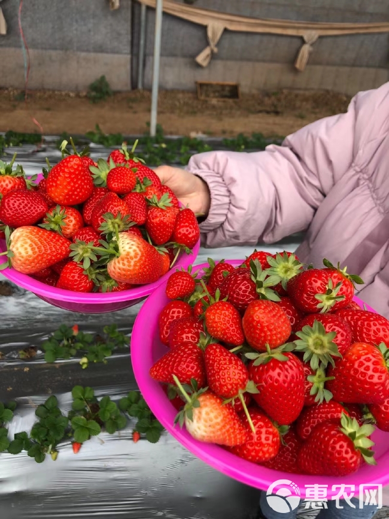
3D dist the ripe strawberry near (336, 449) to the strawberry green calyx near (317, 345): 64 mm
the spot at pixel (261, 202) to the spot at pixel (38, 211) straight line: 203 mm
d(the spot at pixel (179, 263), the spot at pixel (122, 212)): 66 mm
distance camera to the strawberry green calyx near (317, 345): 394 mm
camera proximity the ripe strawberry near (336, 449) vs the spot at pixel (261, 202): the ripe strawberry near (336, 449)
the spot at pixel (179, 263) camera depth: 513 mm
